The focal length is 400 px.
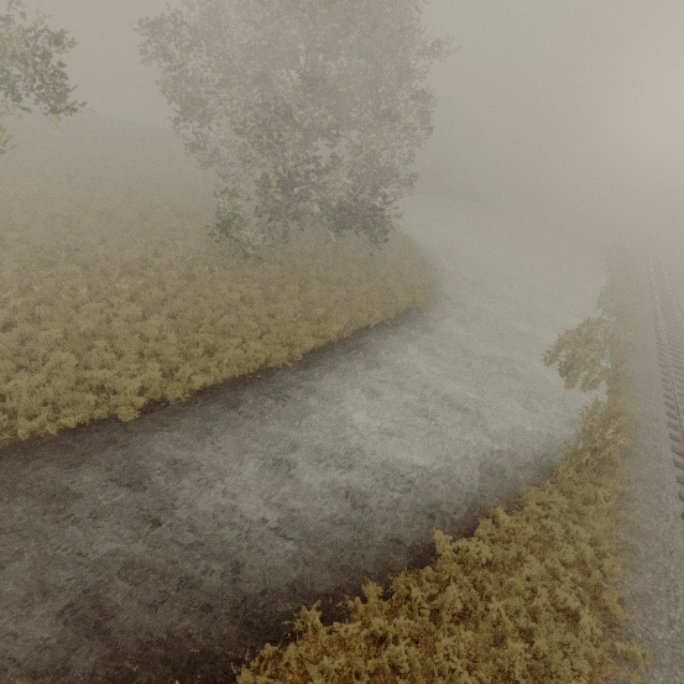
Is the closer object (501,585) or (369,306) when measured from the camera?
(501,585)

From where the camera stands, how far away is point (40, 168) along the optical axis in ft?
87.1

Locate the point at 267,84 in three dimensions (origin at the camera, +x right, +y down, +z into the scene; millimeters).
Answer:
(-3596, -12647, 19818)

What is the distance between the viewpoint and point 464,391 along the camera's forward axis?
16.8 m

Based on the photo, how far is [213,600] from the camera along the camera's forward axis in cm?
826

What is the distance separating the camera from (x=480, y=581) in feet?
31.4

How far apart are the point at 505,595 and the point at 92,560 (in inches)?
369

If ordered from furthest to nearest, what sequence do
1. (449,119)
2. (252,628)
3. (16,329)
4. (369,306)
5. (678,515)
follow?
(449,119) → (369,306) → (16,329) → (678,515) → (252,628)

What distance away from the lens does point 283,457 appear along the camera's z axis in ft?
38.7

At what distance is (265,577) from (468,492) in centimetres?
647

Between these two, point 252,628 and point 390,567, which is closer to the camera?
point 252,628

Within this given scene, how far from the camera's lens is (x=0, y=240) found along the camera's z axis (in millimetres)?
18427

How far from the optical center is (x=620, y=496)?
498 inches

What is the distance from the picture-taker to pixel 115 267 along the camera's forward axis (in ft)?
57.4

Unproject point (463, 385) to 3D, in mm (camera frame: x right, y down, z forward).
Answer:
(5390, 1926, 17202)

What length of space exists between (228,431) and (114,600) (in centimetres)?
493

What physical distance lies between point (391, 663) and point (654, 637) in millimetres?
6342

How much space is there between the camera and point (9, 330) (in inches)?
541

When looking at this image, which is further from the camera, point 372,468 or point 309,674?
point 372,468

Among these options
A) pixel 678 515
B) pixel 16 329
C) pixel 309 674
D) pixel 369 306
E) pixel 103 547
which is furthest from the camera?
pixel 369 306

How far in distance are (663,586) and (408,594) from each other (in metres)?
6.96
